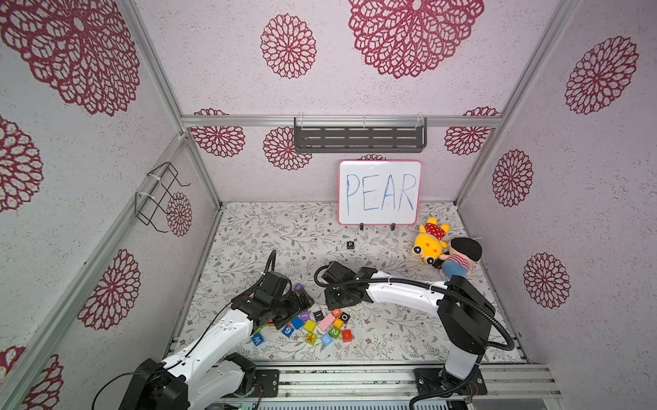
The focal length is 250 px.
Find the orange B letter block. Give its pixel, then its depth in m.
(337, 323), 0.854 m
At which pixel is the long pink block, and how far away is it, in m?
(329, 319), 0.875 m
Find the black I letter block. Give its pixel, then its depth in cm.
(318, 315), 87.4 cm
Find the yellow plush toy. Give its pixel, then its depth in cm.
(430, 244), 99.7 cm
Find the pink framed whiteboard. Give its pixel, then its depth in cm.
(373, 189), 108.3 cm
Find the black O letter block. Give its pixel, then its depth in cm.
(345, 317), 87.2 cm
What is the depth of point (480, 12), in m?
0.721
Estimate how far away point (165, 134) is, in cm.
88.6
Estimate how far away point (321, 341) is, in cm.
83.2
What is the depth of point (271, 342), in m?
0.834
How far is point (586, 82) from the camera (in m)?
0.667
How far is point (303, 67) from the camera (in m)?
0.828
